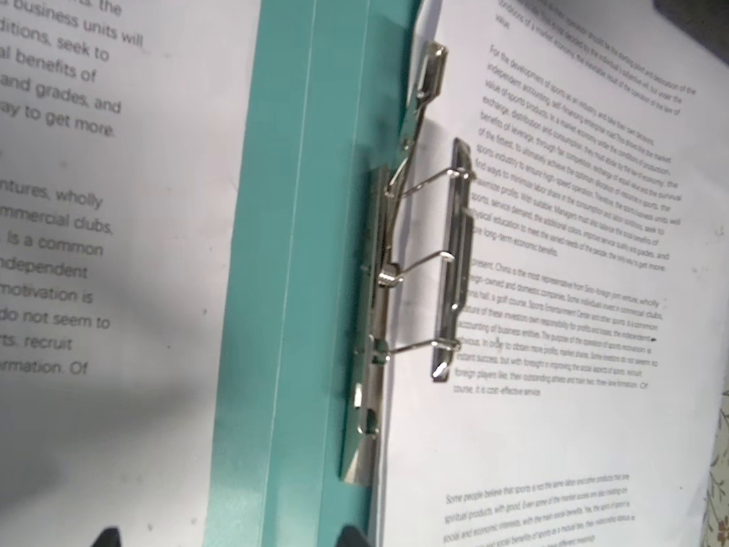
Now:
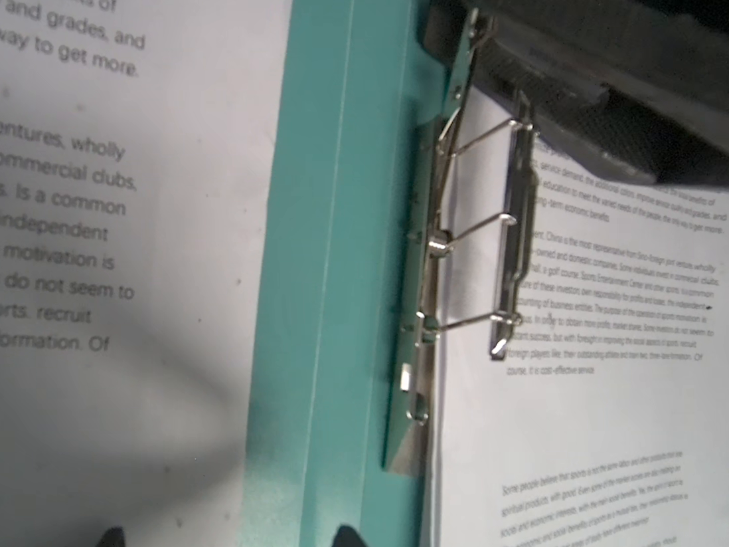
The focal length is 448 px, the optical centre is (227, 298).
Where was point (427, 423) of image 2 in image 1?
[377, 437]
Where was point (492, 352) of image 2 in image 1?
[434, 375]
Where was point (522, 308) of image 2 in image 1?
[470, 332]
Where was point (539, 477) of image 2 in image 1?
[488, 487]
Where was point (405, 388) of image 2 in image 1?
[357, 405]
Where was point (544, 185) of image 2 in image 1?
[494, 220]
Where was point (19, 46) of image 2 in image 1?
[11, 114]
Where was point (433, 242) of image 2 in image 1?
[383, 274]
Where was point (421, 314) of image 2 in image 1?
[372, 338]
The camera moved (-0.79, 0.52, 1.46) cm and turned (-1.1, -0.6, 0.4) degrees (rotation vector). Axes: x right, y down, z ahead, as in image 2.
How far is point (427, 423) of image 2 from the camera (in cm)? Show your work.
Same point in image 1: (377, 437)
Lens distortion: small, but non-square pixels can throw off triangulation
Depth by eye ≈ 13.5 cm
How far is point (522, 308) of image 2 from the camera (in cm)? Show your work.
Same point in image 1: (470, 332)
Lens distortion: small
Without the rotation = (470, 332) rotated by (1.1, 0.6, -0.4) degrees = (476, 322)
Disparity in x = 476 - 522 = -46 px
Pixels from centre = 476 - 227 = 249 px
Depth = (focal length × move right - pixels from centre × move ahead) / disparity = (448 × (-0.79) - 249 × 1.46) / (-46) = (-353.92 - 363.54) / (-46) = -717.46 / (-46) = 15.6 cm
